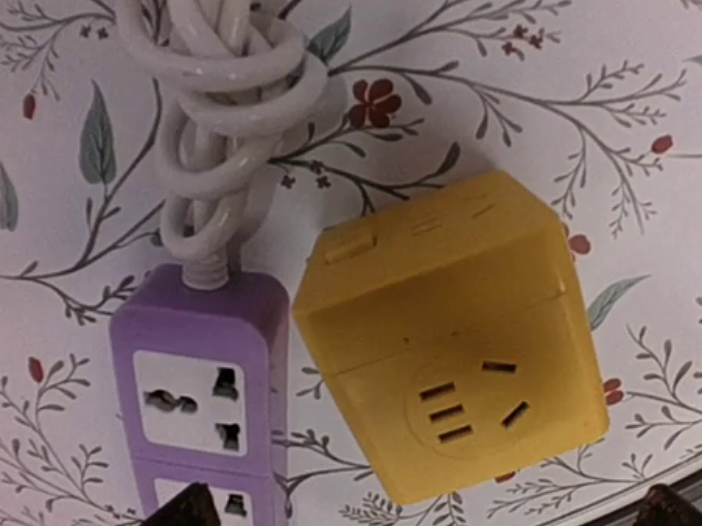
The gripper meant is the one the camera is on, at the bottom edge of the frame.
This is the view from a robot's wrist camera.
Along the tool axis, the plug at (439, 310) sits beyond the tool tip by 1.1 in.
